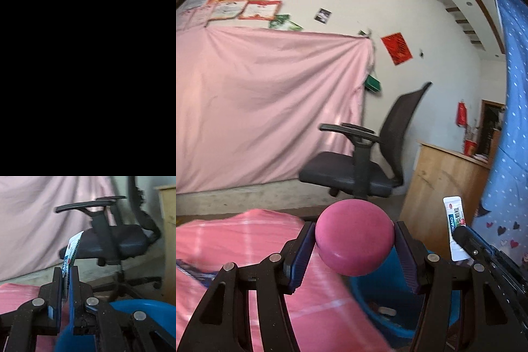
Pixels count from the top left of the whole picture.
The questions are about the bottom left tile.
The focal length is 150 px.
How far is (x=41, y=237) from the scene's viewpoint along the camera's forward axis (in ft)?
3.701

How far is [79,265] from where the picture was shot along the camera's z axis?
134.3 cm

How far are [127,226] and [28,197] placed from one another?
0.766m

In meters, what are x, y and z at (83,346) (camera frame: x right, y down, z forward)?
(-0.003, 0.191, 0.312)

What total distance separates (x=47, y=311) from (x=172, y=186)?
62.1cm

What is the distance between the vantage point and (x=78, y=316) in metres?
0.076

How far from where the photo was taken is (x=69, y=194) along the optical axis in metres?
1.072

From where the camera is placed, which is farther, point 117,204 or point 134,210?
point 117,204

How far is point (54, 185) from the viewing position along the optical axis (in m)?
1.038

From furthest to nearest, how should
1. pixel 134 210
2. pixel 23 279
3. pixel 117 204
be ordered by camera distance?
pixel 23 279 > pixel 117 204 > pixel 134 210

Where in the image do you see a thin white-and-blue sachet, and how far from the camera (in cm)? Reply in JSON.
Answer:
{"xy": [71, 253], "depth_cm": 12.7}

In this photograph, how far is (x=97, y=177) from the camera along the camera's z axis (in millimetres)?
1068

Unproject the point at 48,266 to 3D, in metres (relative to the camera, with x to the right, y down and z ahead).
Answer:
(-0.326, 0.028, 1.237)

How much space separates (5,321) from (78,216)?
1148 mm

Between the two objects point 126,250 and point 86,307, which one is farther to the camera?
point 126,250

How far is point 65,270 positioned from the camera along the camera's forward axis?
0.121m

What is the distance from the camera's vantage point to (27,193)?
1.001m

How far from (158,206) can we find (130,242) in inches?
39.69
